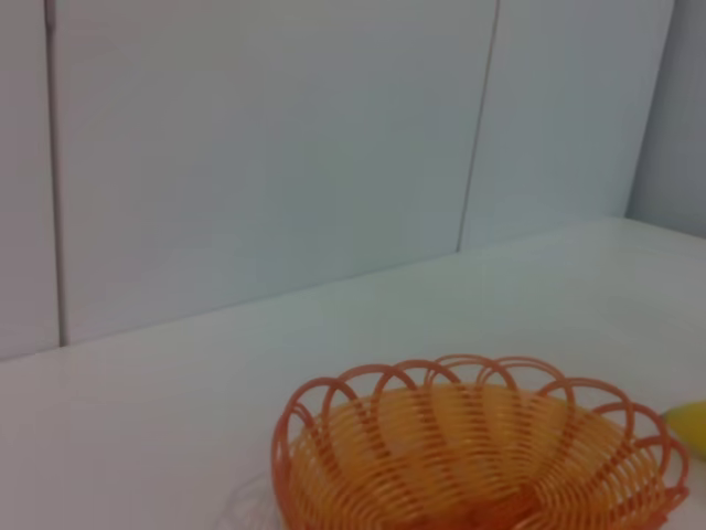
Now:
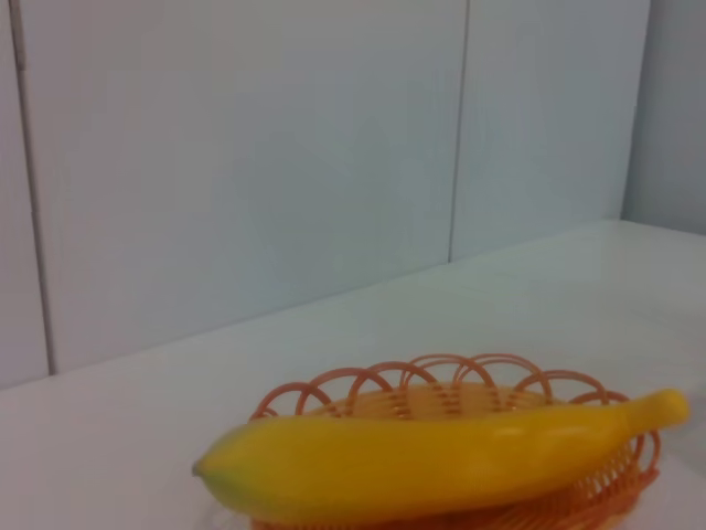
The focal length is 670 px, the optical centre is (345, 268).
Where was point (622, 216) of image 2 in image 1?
[627, 215]
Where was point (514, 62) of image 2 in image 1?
[538, 53]
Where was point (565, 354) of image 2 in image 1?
[576, 357]
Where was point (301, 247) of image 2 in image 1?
[316, 230]
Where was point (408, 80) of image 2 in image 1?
[434, 65]
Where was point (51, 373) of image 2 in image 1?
[61, 344]
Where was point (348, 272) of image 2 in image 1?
[359, 257]
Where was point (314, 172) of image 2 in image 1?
[335, 155]
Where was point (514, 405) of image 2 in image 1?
[535, 410]
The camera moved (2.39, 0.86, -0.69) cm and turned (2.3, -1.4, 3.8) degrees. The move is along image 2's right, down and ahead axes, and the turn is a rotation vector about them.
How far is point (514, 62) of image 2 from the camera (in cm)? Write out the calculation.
Match in image 1: (538, 53)
Lens distortion: small
With the camera's turn undone = (538, 53) rotated by (-2.3, 1.4, -3.8) degrees = (540, 68)
Disparity in x = 540 - 514 = 26 px
Pixels from centre = 540 - 345 = 195 px
Depth = (focal length * move right - pixels from centre * move ahead) / disparity = (670 * 2.39 - 195 * (-0.69)) / 26 = (1601.3 - (-134.55)) / 26 = 1735.85 / 26 = 66.8 cm
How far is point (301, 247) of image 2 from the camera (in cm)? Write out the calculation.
Match in image 1: (316, 230)
Lens distortion: small
With the camera's turn undone = (316, 230) rotated by (-2.3, 1.4, -3.8) degrees = (331, 258)
Disparity in x = 331 - 301 = 30 px
Pixels from centre = 331 - 345 = -14 px
Depth = (focal length * move right - pixels from centre * move ahead) / disparity = (670 * 2.39 - (-14) * (-0.69)) / 30 = (1601.3 - 9.66) / 30 = 1591.64 / 30 = 53.1 cm
